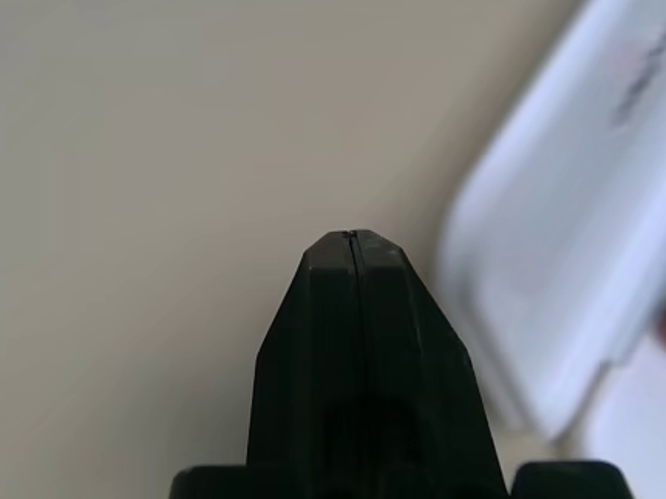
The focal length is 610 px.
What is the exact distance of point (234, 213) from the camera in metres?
0.197

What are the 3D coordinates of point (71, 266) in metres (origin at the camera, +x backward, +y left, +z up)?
(-0.193, 0.084, -0.005)

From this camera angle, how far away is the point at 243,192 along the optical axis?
201mm

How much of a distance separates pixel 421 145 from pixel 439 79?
29 mm

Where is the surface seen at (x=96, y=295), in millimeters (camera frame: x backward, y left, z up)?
(-188, 74, -14)

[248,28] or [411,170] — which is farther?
[248,28]

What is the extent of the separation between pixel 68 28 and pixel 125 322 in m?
0.134

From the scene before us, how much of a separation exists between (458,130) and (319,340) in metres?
0.141

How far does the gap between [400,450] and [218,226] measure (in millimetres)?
138

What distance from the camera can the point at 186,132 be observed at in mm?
213

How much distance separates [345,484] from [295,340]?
0.025 metres

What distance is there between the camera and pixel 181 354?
7.01 inches

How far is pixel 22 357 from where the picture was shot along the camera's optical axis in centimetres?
18.1

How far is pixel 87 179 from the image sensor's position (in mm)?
207

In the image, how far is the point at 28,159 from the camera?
0.699ft

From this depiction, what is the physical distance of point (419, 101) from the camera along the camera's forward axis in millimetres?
213

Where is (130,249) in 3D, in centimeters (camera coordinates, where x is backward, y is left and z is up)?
(-19.4, 6.5, 0.0)

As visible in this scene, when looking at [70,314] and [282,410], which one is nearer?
[282,410]

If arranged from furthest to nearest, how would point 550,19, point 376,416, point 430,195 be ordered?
point 550,19 → point 430,195 → point 376,416

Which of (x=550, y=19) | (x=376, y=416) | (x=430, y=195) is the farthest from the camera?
(x=550, y=19)

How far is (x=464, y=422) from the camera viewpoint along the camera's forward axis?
7.2cm

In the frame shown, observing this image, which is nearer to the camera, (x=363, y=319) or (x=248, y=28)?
(x=363, y=319)

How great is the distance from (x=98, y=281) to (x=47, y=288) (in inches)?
0.67
